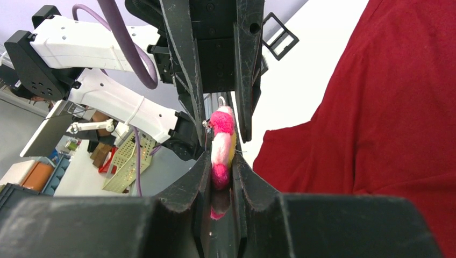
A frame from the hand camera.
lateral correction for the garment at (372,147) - right
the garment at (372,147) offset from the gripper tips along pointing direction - 4 in
